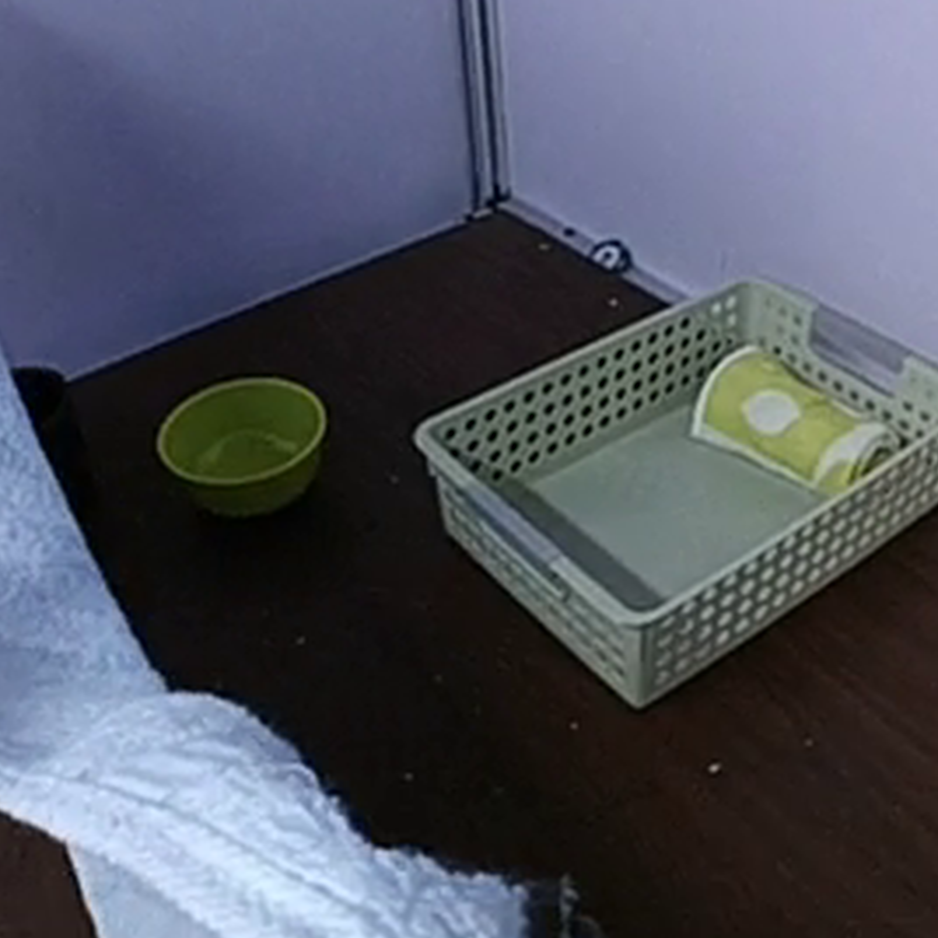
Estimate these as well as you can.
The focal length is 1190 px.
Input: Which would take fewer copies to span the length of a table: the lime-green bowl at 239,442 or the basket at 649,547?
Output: the basket
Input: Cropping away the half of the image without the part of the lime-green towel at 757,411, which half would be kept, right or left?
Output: right
